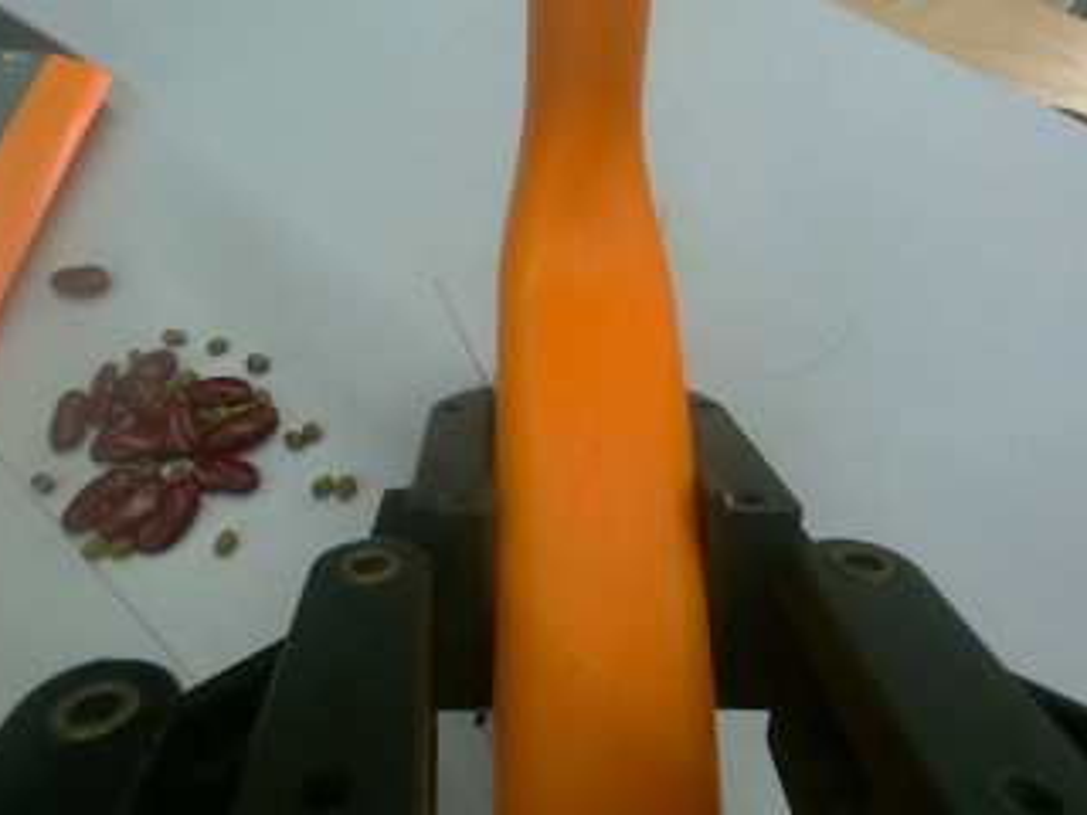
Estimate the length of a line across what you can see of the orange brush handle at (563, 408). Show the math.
Real size ~ 2.3 cm
Edges: (498, 411), (685, 405)
Size in pixels = sqrt((685 - 498)**2 + (411 - 405)**2) = 187 px
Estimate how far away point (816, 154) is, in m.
0.23
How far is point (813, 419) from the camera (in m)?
0.18
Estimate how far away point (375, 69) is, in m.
0.24
